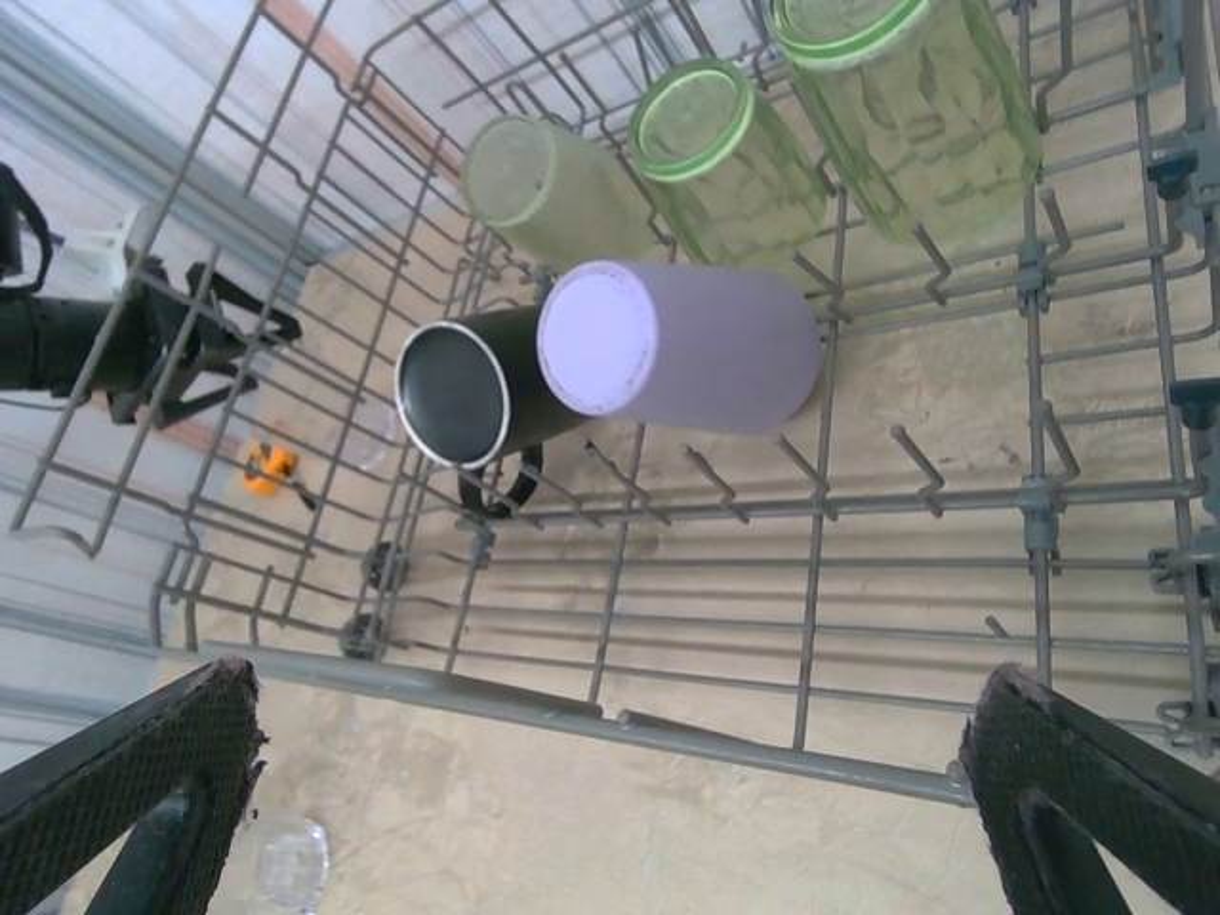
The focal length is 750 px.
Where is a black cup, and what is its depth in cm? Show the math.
Location: (477, 401)
Opposite edges: (473, 315), (498, 456)
Apparent size = √((498 - 473)² + (456 - 315)²) = 143 px
True size ≈ 7.4 cm
Distance from the camera = focal length · true size / apparent size = 750 · 7.4 / 143 = 38.8 cm
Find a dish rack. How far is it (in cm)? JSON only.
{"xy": [710, 582], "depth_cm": 39.5}
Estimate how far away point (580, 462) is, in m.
0.488
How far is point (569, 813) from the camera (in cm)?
38.8
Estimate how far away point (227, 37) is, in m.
0.660
